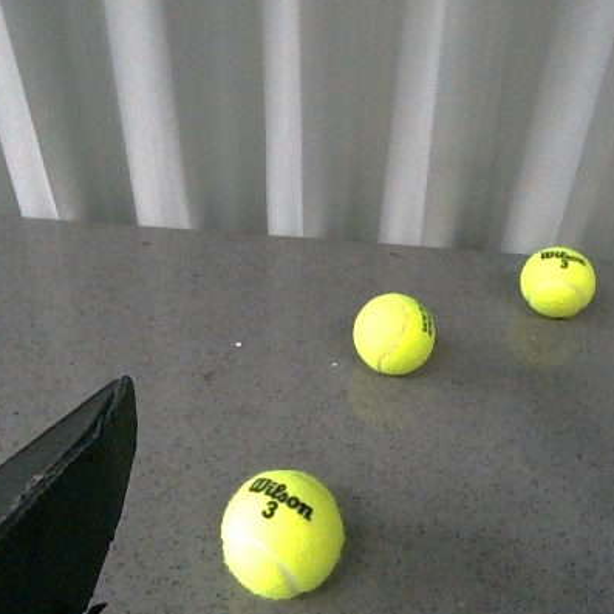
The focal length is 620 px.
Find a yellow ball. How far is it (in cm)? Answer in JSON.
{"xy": [282, 525], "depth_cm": 32.2}
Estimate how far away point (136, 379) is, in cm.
49.7
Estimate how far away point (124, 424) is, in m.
0.09
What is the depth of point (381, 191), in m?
0.70
